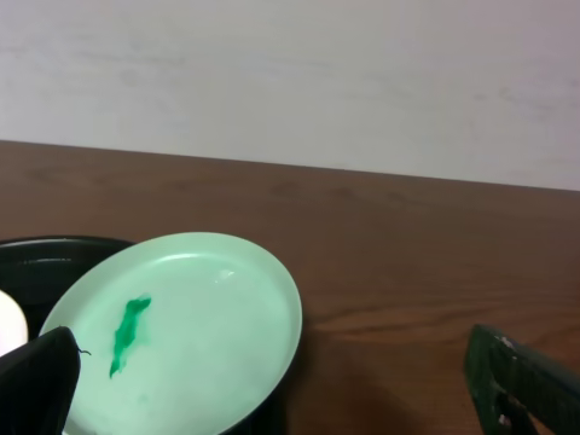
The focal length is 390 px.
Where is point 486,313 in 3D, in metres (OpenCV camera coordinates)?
(0.177, 0.087, 0.365)

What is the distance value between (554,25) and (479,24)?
0.296ft

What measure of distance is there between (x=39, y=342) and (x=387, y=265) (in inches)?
14.58

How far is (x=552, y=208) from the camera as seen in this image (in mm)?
569

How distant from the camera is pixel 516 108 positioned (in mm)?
554

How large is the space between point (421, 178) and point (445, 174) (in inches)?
1.35

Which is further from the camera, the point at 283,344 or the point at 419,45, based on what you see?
the point at 419,45

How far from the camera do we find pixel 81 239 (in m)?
0.347

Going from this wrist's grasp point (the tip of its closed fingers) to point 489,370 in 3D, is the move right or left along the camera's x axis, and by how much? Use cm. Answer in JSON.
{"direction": "right", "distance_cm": 5.0}

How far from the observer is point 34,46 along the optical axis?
507mm

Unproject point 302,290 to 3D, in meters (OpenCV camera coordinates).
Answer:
(0.011, 0.068, 0.367)

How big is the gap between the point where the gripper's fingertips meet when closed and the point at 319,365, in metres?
0.218

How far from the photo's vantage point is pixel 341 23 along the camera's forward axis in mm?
499

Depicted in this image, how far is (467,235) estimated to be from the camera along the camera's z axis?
1.590 feet

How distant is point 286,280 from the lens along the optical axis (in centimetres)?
30.6

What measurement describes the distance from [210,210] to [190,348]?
0.227 meters

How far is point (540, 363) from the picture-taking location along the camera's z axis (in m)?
0.076

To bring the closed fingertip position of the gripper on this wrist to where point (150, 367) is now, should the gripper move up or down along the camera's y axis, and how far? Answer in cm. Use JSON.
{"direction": "down", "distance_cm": 6.9}

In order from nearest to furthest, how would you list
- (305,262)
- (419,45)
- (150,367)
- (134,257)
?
(150,367)
(134,257)
(305,262)
(419,45)

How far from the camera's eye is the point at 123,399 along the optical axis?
0.804 feet

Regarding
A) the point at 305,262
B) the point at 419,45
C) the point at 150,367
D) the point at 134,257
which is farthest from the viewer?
the point at 419,45

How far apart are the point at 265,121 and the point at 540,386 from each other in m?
0.525

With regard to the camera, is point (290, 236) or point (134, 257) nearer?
point (134, 257)

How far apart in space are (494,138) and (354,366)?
432mm

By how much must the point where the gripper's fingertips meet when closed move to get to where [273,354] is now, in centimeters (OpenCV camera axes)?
(-0.5, 5.8, 17.0)

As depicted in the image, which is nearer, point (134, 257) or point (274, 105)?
point (134, 257)

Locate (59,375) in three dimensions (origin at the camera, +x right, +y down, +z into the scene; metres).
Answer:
(-0.052, 0.036, 0.084)
